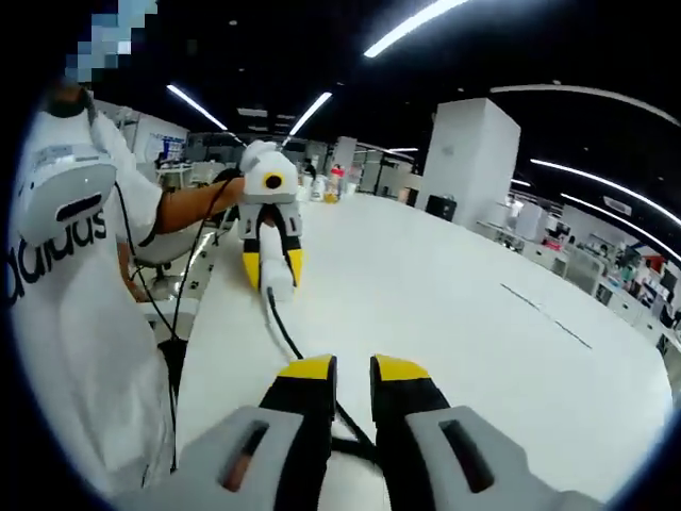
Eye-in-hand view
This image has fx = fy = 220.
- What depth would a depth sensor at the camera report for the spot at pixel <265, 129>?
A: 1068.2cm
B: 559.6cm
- B
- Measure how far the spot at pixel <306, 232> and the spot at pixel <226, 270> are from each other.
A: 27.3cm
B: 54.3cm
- A
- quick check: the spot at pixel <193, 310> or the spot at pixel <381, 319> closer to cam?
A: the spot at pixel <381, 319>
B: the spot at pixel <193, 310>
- A
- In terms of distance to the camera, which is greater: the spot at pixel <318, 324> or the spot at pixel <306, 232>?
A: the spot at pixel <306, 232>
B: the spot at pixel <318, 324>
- A
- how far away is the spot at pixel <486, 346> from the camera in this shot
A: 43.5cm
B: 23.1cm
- B
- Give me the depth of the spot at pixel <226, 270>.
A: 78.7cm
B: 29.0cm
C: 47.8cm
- B
